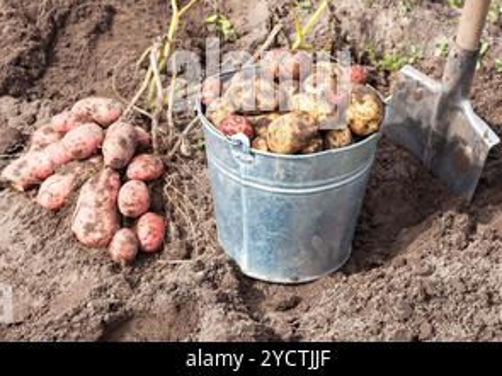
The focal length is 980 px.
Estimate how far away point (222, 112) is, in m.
2.684
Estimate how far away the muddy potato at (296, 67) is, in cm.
282.6
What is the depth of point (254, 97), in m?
2.688
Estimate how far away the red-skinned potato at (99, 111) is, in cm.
317.8
